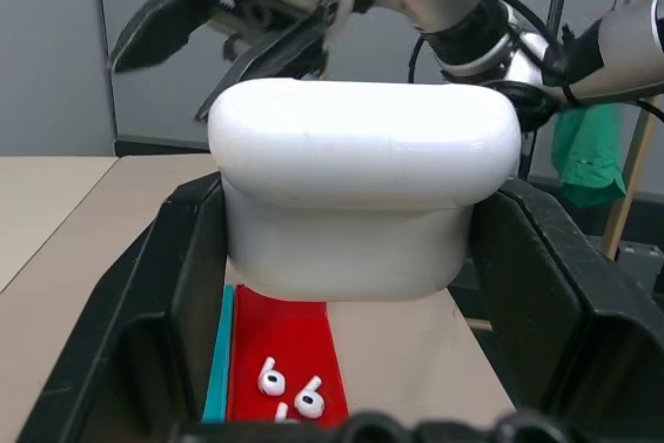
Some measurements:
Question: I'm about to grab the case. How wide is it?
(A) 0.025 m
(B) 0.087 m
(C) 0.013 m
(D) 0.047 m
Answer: D

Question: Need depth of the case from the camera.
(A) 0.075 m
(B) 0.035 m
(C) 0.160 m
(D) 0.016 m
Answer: A

